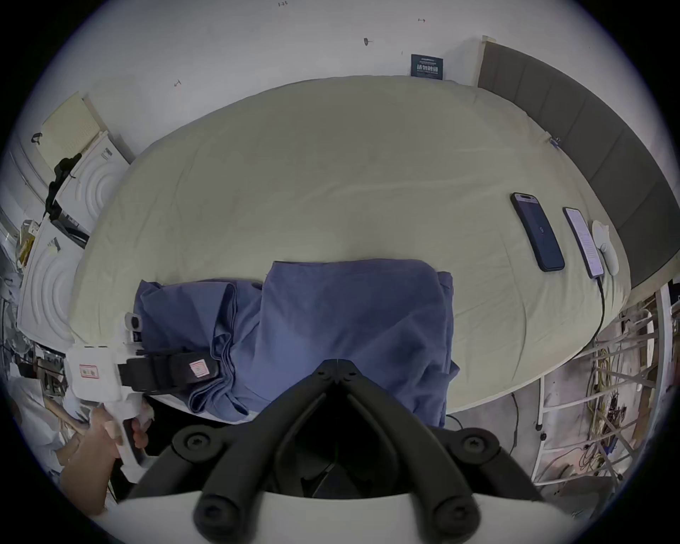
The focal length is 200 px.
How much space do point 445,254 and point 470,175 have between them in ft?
0.597

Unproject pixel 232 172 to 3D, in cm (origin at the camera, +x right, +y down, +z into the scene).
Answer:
(-22.0, -20.4, 34.1)

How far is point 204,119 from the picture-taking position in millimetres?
649

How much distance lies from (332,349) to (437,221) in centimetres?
21.1

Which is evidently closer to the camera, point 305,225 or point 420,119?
point 305,225

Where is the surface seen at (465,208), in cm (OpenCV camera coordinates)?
(18.8, -9.6, 25.4)

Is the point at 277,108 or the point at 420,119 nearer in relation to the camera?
the point at 420,119

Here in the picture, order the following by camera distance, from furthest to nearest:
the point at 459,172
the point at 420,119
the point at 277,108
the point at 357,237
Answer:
the point at 277,108 → the point at 420,119 → the point at 459,172 → the point at 357,237

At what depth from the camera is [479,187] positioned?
10.49 inches

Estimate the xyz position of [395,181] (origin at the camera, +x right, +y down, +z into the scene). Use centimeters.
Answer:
(8.5, -14.0, 28.3)

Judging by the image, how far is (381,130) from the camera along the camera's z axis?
1.133ft

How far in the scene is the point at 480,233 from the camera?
0.236 meters

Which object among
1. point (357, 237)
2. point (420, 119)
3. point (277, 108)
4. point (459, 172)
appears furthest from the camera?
point (277, 108)

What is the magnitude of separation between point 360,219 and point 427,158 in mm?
187

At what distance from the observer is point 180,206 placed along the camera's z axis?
1.072 ft

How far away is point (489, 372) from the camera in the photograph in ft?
0.562

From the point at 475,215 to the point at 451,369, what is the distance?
0.711ft

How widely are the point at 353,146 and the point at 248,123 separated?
1.260ft

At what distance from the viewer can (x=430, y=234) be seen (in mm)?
243

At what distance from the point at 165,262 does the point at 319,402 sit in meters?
0.382

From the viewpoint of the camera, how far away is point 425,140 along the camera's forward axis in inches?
12.69

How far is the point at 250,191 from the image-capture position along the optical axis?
0.309 meters
